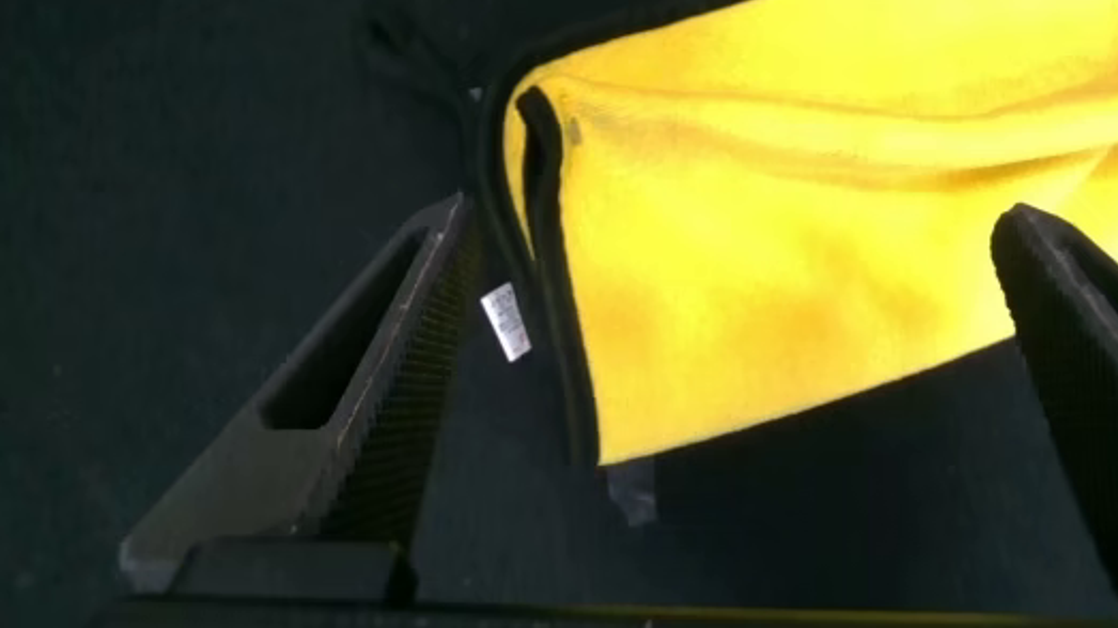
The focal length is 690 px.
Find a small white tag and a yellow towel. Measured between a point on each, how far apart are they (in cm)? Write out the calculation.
Small white tag: pixel (499, 302), depth: about 23.5 cm
Yellow towel: pixel (783, 150), depth: about 22.1 cm
Gap in the image plane: about 10.6 cm
Depth gap = 23.5 - 22.1 = 1.4 cm
Straight-line distance = sqrt(gap in the image plane^2 + depth gap^2) = sqrt(10.6^2 + 1.4^2) = 10.7 cm
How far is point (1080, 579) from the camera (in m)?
0.266
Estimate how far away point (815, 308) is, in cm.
23.1
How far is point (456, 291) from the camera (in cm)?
11.7
